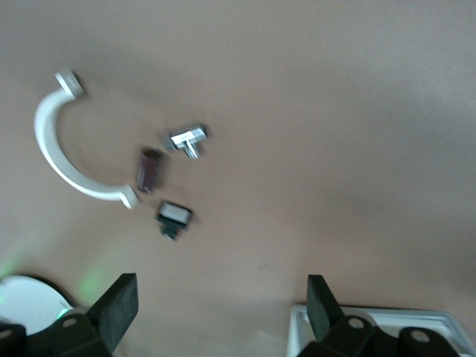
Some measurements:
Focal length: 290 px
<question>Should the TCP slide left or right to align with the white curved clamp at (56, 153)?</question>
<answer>My answer: left.</answer>
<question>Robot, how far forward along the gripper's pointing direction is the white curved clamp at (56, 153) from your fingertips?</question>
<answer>Close to 26.5 cm.</answer>
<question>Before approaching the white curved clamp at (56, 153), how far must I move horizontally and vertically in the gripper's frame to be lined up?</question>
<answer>Move 26.2 cm left and 8.1 cm up.</answer>
